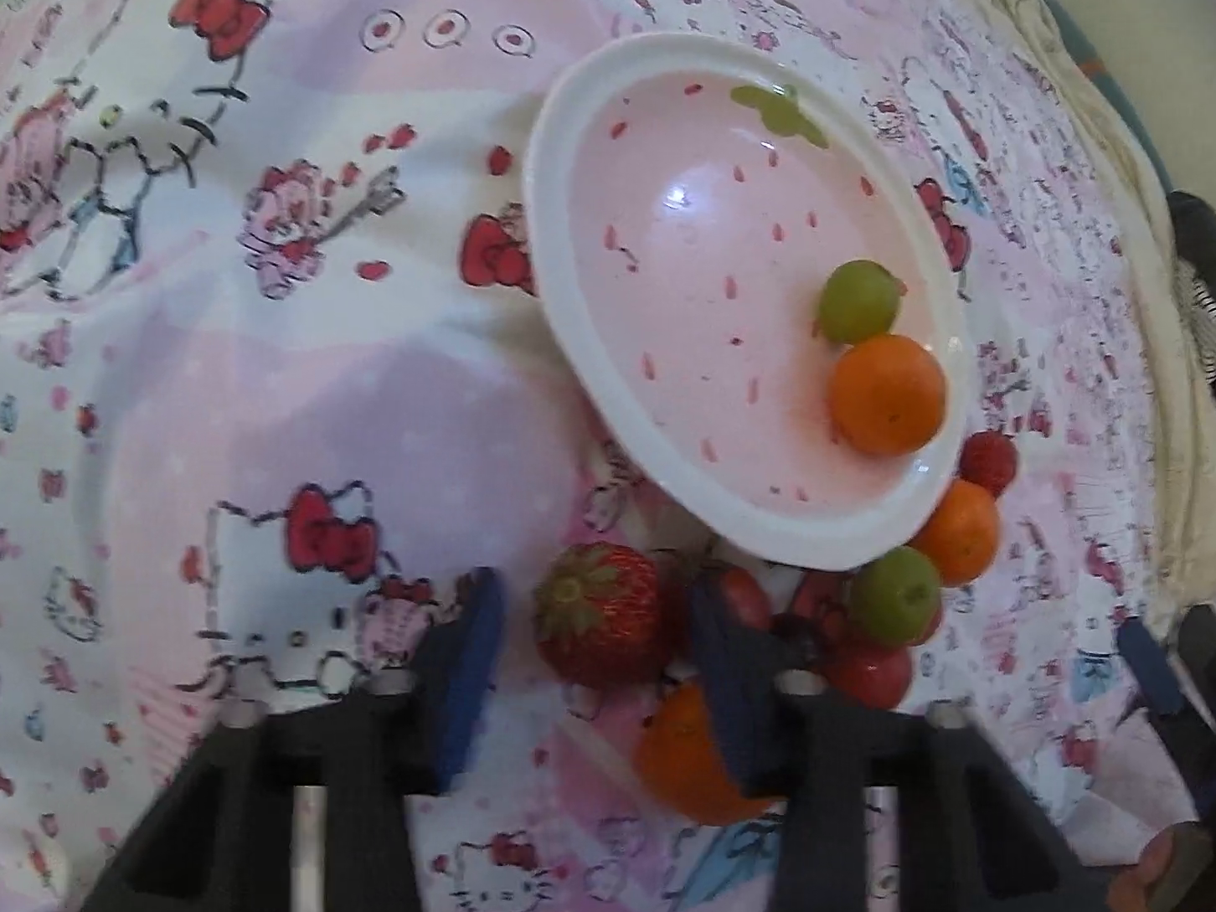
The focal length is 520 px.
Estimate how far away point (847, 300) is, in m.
0.16
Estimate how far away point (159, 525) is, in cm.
8.3
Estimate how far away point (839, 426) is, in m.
0.17
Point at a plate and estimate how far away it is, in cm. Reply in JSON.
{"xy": [698, 186], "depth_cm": 16.6}
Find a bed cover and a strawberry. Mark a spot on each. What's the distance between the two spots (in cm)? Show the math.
Bed cover: at (243, 371), depth ≈ 9.3 cm
Strawberry: at (596, 605), depth ≈ 11.3 cm
Offset across the image ≈ 9.3 cm
Depth offset = 11.3 − 9.3 = 2.0 cm
Distance = √(offset across the image² + depth offset²) = √(9.3² + 2.0²) = 9.5 cm
